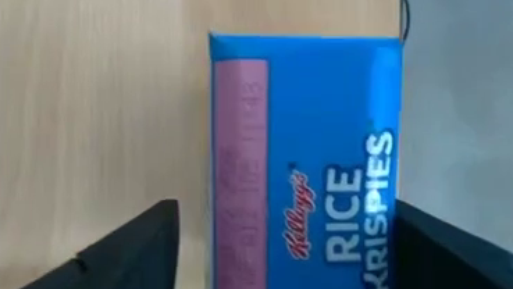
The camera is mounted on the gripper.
Input: In gripper terms, how much left/right and up/down until the tool tip points at the blue box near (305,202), in cm? Count right and up as positive.
Output: +0.2, +1.5
